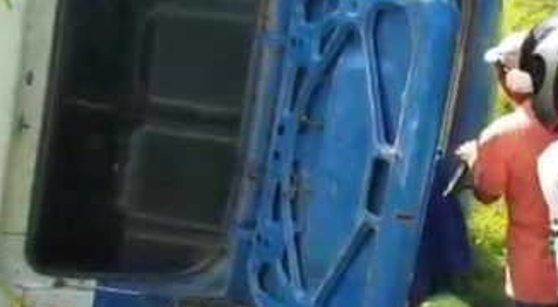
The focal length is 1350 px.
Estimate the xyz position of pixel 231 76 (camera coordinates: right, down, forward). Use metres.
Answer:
(-0.16, -0.26, 4.49)

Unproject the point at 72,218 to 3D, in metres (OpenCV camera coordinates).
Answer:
(-0.68, 0.21, 4.49)

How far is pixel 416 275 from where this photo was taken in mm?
4494

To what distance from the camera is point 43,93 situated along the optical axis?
13.7 ft

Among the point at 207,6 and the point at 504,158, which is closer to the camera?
the point at 504,158

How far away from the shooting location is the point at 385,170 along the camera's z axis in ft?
11.6

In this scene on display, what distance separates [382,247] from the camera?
342 cm

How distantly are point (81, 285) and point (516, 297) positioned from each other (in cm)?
137

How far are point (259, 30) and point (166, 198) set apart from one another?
700mm

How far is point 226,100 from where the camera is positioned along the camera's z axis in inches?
178

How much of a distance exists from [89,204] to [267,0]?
92 cm

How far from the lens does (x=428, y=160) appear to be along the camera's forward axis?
11.1 ft

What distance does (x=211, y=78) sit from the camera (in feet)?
14.8

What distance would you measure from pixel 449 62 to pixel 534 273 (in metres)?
0.61

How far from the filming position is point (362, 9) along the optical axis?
12.4ft

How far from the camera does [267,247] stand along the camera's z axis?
415 cm

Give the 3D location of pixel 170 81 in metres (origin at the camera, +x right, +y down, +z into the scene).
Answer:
(-0.37, -0.24, 4.56)

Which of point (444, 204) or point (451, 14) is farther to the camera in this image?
point (444, 204)

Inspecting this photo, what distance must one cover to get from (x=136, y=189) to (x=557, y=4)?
9.21 metres

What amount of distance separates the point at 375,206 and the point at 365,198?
0.17 ft
